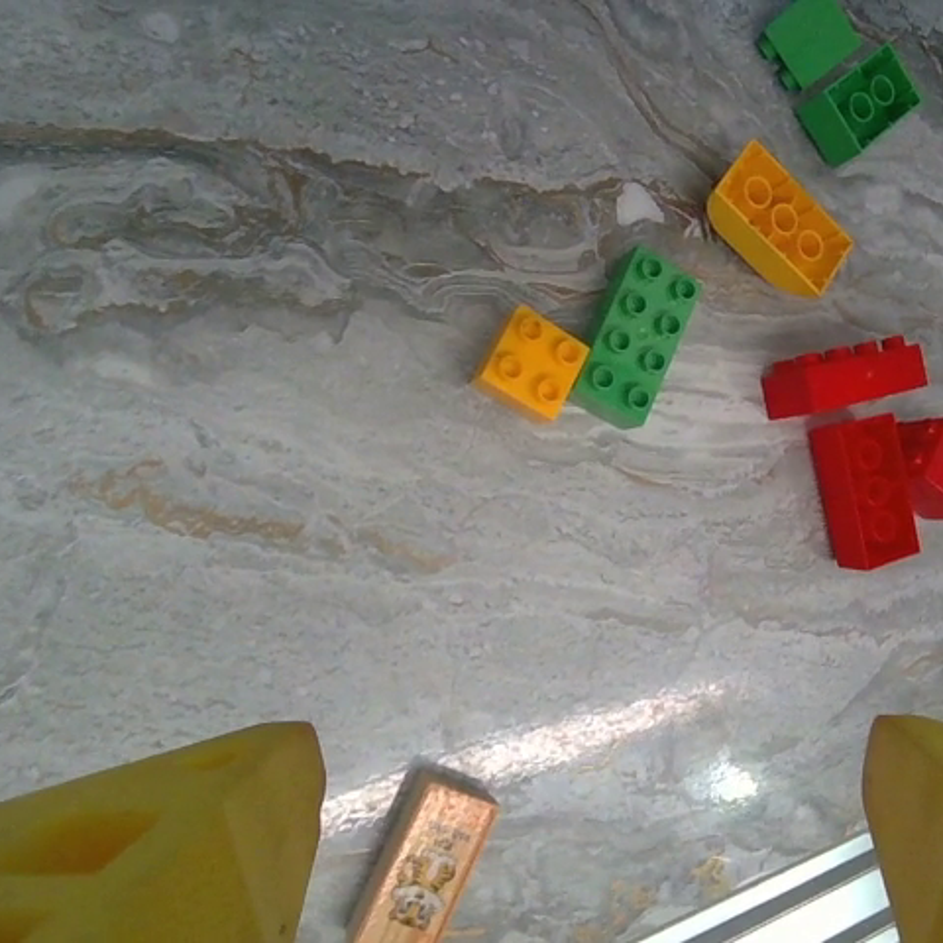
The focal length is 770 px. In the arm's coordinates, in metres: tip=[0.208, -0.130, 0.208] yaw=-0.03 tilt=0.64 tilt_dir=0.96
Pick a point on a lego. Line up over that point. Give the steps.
Lego: at (641, 338)
Where the gripper would land: (382, 609)
Gap right in the picture ~ 0.092 m
Gap up in the picture ~ 0.101 m
Picture right, in the arm's axes = (cos(yaw), sin(yaw)) = (cos(-0.03), sin(-0.03)) = (1.000, -0.030)
Picture up, in the arm's axes = (-sin(yaw), cos(yaw)) = (0.030, 1.000)
Move = gap right * picture right + gap up * picture up = 0.092 * (1.000, -0.030) + 0.101 * (0.030, 1.000) = (0.095, 0.098) m
Goal = tip + move = (0.208, -0.130) + (0.095, 0.098) = (0.303, -0.032) m
Distance to move = sqrt(0.095**2 + 0.098**2) = 0.136 m
Lined up before the move (within 0.02 m)? 0.136 >= 0.02, so no
